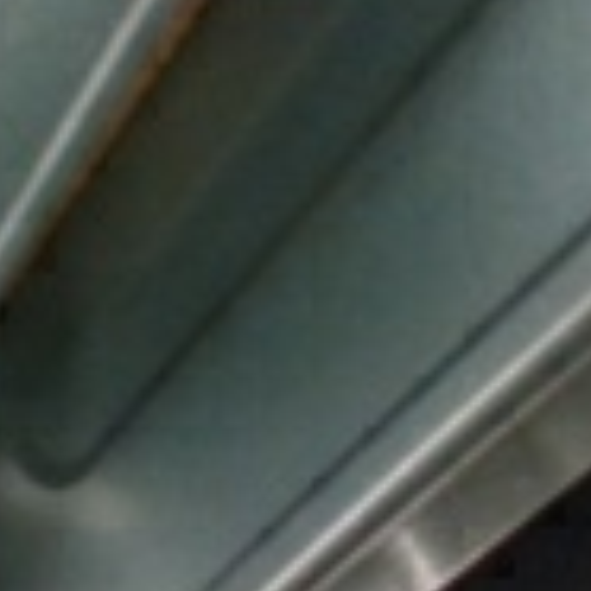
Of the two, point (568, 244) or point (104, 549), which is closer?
point (568, 244)

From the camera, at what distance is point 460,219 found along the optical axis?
12.8 cm

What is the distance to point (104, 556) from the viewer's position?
0.170 meters

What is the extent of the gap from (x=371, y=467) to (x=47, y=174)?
7.1 centimetres

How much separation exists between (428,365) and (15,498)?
0.341ft

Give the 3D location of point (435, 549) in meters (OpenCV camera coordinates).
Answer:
(0.018, 0.033, 0.123)

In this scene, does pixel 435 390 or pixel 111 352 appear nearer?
pixel 435 390

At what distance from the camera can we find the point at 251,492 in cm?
14.7

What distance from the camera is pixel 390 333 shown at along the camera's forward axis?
133 millimetres

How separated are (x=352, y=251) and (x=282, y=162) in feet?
0.079

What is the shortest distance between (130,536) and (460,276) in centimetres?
7.8

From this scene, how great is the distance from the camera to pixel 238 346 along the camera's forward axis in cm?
15.6

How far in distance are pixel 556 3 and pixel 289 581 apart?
0.086 metres

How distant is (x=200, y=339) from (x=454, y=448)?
0.056 m

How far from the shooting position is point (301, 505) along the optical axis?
138 millimetres

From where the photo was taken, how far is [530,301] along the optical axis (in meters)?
0.118

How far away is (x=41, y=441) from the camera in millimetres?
192

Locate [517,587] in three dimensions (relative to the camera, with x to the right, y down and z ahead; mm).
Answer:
(27, 36, 118)

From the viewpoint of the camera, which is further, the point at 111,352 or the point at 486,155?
the point at 111,352

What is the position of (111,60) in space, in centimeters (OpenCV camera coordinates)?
(-1.3, -1.6, 6.8)

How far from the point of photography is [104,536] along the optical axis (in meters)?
0.171
